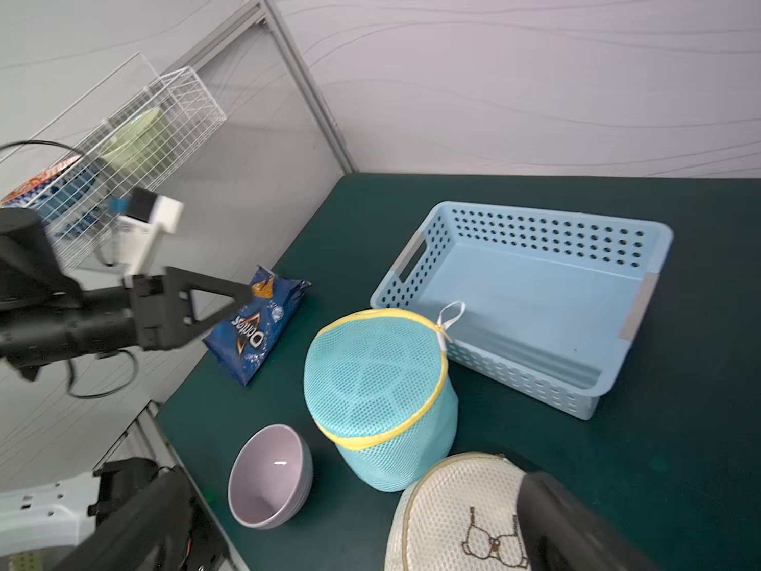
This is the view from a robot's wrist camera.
the laundry bag near (x=382, y=403) depth estimate (m) ... 0.341
left or right the laundry bag near (x=382, y=403) ... right
